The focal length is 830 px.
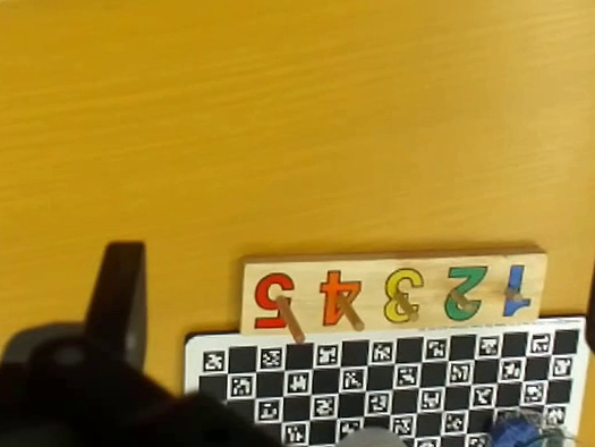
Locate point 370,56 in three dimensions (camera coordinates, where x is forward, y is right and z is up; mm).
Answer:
(526, 45, 106)

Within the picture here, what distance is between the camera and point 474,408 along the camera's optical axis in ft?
2.08

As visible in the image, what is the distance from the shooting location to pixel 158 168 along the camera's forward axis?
0.52 metres

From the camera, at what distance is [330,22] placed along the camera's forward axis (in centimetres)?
51.5

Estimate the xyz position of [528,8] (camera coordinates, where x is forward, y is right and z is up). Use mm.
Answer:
(541, 147, 138)

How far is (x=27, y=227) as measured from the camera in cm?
51.4

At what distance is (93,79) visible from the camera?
1.628 ft

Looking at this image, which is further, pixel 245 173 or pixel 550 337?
pixel 550 337

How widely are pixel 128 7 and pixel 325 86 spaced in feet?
0.44

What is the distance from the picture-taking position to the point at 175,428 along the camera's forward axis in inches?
3.66

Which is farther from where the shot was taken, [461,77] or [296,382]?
[296,382]

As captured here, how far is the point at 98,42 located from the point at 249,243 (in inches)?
6.47

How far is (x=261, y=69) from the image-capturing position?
51.6 centimetres

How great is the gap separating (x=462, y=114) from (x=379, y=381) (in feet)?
0.65

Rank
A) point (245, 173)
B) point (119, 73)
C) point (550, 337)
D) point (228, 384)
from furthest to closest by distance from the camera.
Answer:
point (550, 337), point (228, 384), point (245, 173), point (119, 73)

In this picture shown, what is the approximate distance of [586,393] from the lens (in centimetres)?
66.0

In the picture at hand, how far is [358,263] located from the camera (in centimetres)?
56.7

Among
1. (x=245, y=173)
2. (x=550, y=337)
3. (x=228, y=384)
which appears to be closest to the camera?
(x=245, y=173)

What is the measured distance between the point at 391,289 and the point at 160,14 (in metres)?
0.24

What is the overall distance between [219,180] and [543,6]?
0.776ft

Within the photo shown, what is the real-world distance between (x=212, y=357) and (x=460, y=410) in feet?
0.63

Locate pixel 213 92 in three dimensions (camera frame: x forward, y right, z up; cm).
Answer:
(51.5, -5.3, 8.2)
